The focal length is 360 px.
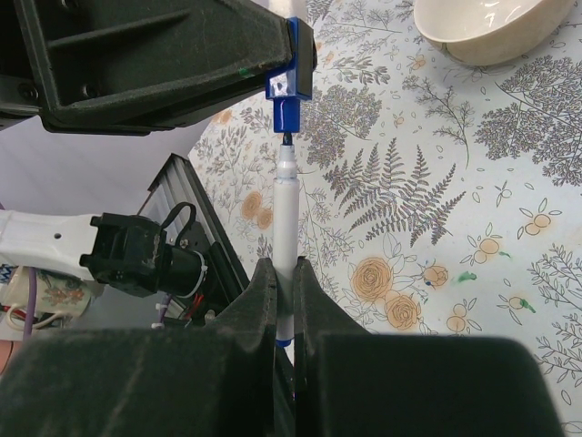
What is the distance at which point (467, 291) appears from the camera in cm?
25.6

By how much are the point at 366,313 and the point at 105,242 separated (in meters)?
0.286

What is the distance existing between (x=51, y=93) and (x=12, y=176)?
62.9cm

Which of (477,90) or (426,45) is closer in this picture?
(477,90)

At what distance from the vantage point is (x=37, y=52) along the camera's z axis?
0.383ft

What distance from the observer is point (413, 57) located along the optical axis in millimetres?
370

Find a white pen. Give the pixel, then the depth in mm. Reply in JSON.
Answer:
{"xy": [286, 214], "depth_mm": 123}

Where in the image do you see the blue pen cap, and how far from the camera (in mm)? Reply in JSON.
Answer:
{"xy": [290, 88], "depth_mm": 109}

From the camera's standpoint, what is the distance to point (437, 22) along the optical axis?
302 mm

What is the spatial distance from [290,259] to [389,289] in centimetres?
19.5

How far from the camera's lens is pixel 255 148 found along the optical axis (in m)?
0.518

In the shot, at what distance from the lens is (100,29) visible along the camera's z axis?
4.51 inches

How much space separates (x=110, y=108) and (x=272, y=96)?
0.054 meters

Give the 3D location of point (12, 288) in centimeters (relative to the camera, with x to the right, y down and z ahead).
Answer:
(-53.9, 12.7, 68.2)

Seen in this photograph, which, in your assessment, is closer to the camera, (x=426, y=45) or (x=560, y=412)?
(x=560, y=412)

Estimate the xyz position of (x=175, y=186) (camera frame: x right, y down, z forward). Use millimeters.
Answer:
(-214, -67, 664)

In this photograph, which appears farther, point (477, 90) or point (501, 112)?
point (477, 90)

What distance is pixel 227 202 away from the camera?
0.518 m

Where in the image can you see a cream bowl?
(482, 27)

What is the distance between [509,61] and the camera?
0.967ft
